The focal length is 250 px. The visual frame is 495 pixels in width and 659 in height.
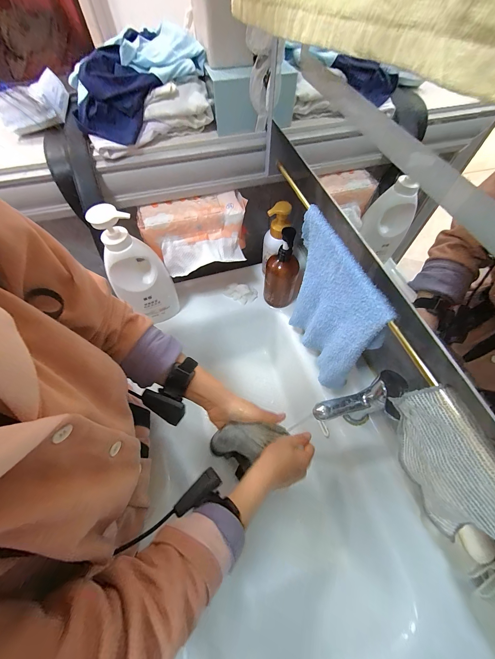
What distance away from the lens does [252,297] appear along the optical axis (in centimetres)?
66.6

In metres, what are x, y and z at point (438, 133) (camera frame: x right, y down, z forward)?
(0.159, -0.163, 0.209)

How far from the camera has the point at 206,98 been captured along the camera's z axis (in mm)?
447

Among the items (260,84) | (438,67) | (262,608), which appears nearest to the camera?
(438,67)

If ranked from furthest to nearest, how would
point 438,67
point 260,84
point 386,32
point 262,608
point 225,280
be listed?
point 225,280
point 262,608
point 260,84
point 386,32
point 438,67

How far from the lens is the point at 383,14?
6.51 inches

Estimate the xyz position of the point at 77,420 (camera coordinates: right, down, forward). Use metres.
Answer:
(-0.131, 0.071, 0.194)

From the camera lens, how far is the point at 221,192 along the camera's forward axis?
536mm

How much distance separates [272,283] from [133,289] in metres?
0.307

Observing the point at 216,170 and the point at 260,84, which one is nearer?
the point at 260,84

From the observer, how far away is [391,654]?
0.378m

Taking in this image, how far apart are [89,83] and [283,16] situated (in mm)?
362

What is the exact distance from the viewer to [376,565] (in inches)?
17.54

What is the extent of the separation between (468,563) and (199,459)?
459 mm

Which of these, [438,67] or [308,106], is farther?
[308,106]

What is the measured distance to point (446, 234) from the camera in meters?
0.474

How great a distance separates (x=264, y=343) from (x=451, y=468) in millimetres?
485

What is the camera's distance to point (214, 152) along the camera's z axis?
0.483m

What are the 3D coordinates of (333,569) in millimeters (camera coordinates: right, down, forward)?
(165, 463, 484)

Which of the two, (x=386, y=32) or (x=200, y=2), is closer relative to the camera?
(x=386, y=32)

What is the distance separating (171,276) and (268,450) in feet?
1.321

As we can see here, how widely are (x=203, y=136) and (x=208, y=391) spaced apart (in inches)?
18.52

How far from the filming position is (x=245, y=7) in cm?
24.3
